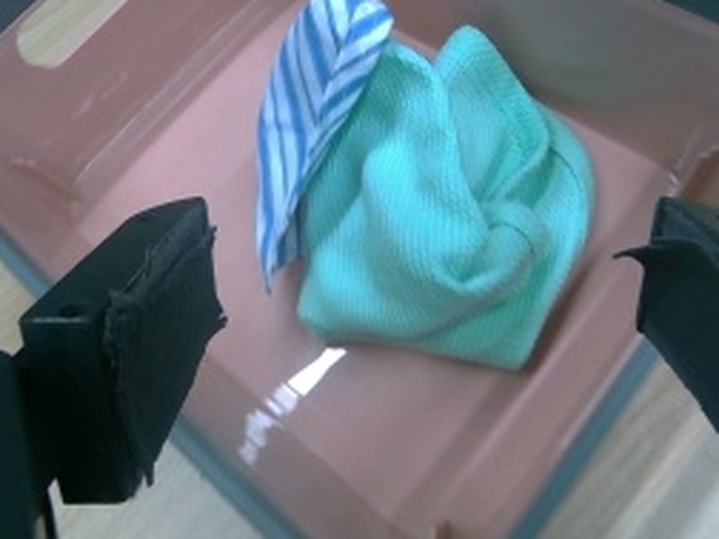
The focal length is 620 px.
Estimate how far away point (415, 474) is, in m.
0.231
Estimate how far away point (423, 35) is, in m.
0.292
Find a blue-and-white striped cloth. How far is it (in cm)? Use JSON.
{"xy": [338, 38], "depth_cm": 23.0}
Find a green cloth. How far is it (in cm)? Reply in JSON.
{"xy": [446, 218], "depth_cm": 22.0}
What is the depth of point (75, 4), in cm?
32.4
